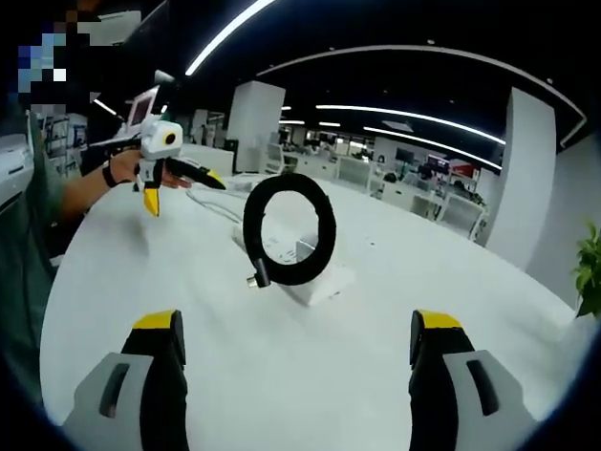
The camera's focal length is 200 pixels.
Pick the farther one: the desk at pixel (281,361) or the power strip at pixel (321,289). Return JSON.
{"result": "power strip"}
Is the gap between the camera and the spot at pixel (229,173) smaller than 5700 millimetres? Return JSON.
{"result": true}
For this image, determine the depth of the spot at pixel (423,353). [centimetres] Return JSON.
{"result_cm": 6.3}
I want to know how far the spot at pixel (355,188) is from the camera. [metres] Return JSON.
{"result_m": 2.285}
